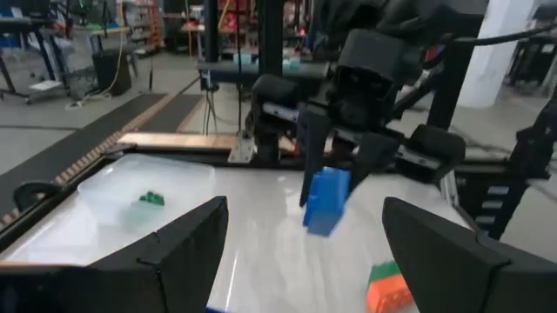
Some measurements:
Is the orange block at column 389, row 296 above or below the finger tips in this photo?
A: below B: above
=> A
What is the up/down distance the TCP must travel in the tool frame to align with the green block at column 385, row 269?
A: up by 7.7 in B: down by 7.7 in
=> B
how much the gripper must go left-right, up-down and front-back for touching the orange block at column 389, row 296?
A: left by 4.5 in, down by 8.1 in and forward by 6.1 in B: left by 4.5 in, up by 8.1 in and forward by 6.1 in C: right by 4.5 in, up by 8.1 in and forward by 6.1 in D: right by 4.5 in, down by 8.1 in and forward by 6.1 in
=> D
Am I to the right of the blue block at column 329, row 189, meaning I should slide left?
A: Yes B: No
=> B
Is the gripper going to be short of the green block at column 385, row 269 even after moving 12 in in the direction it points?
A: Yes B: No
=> B
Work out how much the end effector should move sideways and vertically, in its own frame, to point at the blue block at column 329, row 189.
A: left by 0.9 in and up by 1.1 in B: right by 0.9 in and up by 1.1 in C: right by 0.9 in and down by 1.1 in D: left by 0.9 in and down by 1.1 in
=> C
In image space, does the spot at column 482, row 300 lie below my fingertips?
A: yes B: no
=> A
